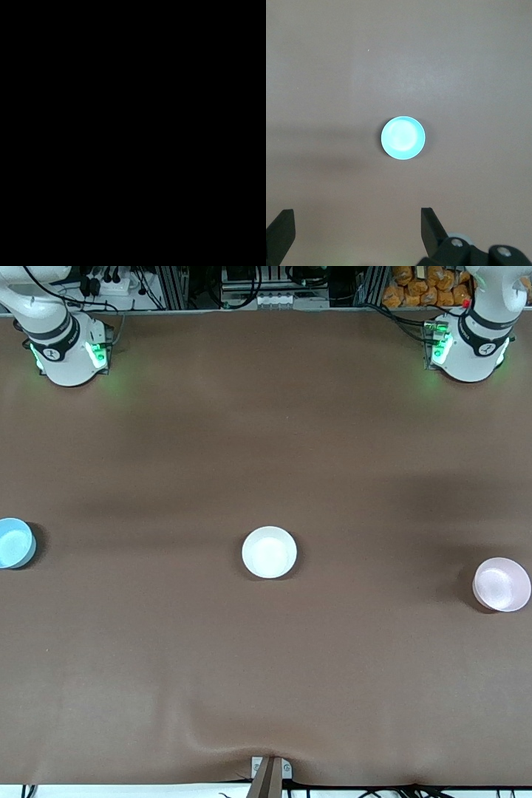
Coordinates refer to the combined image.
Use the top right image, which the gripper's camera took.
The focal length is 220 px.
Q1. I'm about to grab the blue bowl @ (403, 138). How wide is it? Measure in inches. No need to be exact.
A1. 5 in

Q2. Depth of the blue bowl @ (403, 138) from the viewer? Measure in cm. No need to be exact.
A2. 63 cm

